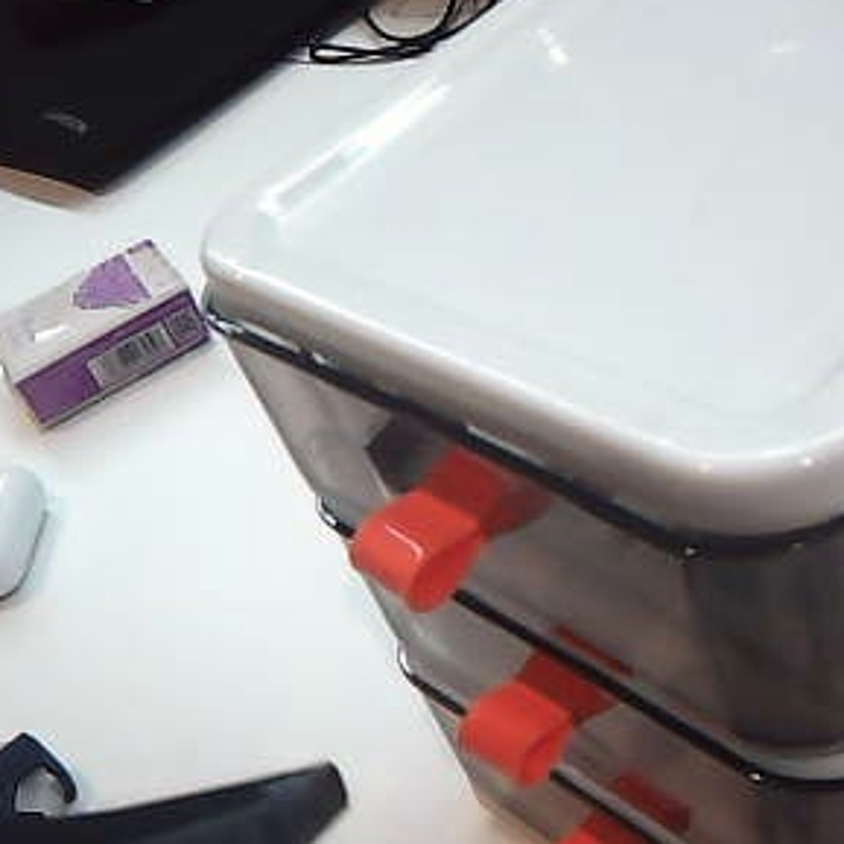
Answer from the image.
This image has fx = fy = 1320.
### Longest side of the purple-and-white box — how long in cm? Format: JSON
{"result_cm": 7.3}

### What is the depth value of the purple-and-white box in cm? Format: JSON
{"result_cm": 49.9}

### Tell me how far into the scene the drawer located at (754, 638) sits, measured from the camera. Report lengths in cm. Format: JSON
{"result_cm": 16.5}

